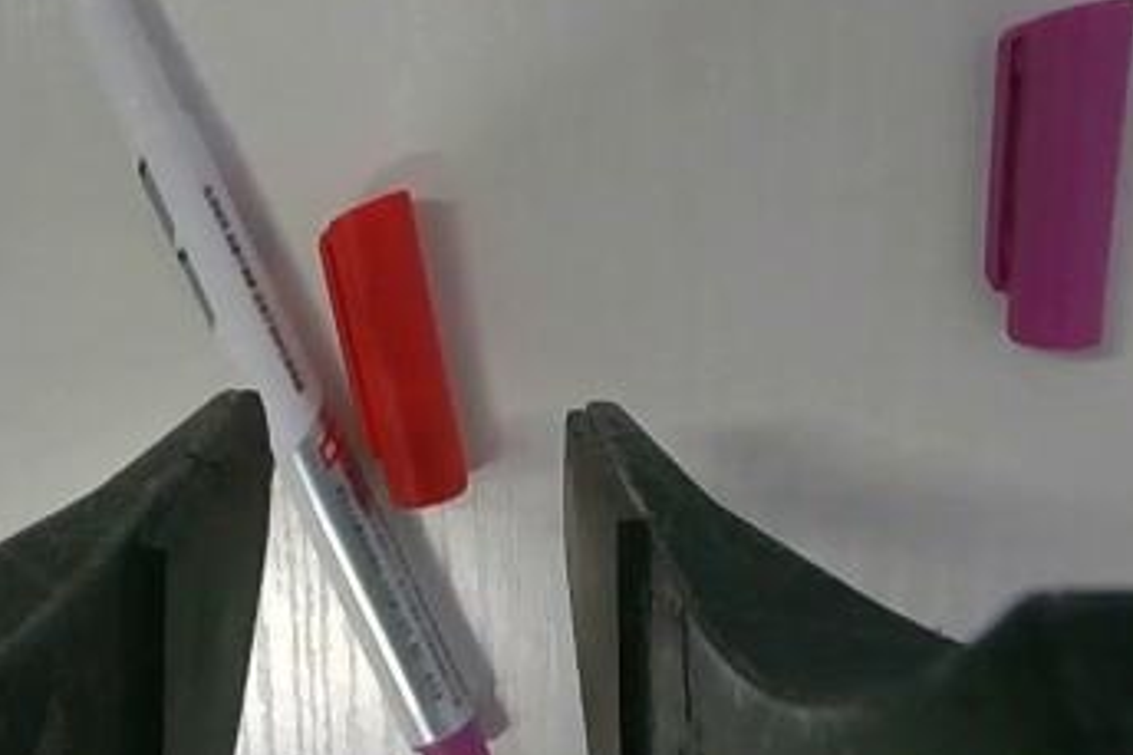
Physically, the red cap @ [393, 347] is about 1.6 in in length.
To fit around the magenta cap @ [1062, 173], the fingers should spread 0.6 in.
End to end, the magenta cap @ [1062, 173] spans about 1.6 in.
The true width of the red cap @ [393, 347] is 0.5 in.
